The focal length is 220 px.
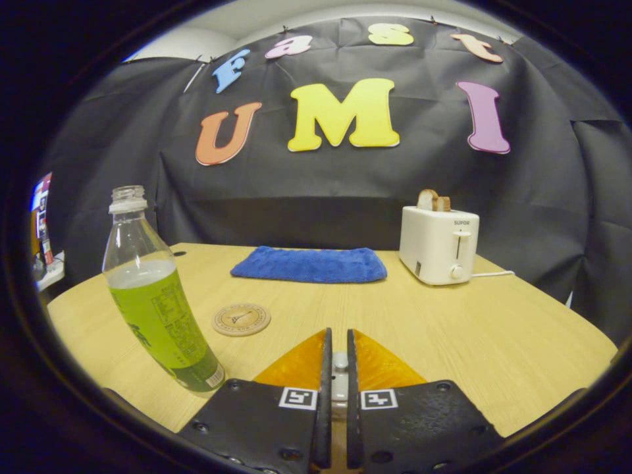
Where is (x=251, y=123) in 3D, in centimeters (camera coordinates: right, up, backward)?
(-26.4, 49.0, -66.8)

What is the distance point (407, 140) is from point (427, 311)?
52.6 cm

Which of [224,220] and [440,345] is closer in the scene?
[440,345]

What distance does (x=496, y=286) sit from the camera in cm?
31.1

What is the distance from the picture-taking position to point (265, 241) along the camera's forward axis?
2.323 feet

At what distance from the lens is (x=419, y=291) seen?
0.348 m

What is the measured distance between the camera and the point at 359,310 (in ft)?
0.996

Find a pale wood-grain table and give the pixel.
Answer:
(486, 342)

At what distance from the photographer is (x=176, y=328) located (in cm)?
10.7

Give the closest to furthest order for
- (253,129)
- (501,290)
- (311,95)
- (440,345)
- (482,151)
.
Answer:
(440,345) → (501,290) → (482,151) → (311,95) → (253,129)

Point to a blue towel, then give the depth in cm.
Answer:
(311,264), 47.9 cm

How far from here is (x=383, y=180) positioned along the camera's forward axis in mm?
564

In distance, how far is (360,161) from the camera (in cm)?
57.7

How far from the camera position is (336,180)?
1.992ft

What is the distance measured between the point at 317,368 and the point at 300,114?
0.764 meters

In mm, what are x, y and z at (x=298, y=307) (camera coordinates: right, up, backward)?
(-30, -127, -318)

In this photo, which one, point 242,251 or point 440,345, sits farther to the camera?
point 242,251

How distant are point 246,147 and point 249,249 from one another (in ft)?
1.381

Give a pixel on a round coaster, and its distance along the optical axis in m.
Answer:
(241, 319), 0.271 m

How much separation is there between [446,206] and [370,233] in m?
0.254

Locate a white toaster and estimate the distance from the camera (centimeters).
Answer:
[438, 244], 34.5 centimeters
